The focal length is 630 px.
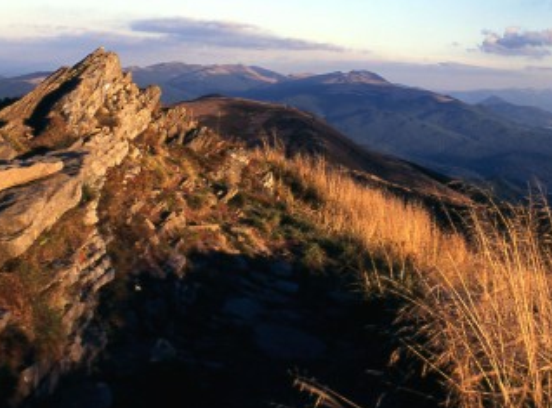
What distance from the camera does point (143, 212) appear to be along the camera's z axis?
32.8 ft

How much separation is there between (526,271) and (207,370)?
3.59 meters

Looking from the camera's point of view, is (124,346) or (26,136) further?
(26,136)

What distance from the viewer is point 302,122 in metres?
42.7

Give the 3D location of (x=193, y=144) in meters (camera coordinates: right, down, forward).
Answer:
(-1.72, -1.26, 13.42)

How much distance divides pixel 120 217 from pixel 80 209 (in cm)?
70

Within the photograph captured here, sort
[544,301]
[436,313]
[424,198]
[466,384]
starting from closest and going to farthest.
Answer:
[466,384]
[544,301]
[436,313]
[424,198]

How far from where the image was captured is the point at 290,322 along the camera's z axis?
28.5ft

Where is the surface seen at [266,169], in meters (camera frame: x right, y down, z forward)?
(-0.19, -0.80, 14.28)

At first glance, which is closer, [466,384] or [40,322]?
[466,384]

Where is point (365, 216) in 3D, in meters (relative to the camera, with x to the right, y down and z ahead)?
(1.92, 0.25, 13.45)

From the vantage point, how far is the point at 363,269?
33.6 ft

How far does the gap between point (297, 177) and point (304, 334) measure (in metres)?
7.19

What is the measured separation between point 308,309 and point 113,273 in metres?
2.76

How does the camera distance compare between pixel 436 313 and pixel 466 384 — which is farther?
pixel 436 313

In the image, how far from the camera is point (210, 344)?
25.7ft

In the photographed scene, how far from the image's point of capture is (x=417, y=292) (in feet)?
28.8

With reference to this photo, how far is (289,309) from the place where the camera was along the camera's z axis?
9.11 meters

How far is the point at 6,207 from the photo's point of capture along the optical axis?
791 cm

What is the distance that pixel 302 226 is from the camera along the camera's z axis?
12.3 metres

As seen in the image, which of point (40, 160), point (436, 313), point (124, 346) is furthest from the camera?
point (40, 160)

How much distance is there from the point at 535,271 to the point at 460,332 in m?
1.02

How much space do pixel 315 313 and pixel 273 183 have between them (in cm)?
521
